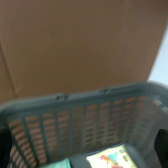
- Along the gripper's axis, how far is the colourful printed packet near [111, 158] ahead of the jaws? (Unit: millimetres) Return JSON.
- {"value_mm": 242}
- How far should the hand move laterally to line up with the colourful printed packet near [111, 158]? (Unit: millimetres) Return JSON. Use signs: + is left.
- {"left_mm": -89}
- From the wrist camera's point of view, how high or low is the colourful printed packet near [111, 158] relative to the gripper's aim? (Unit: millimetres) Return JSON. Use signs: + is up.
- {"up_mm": -330}
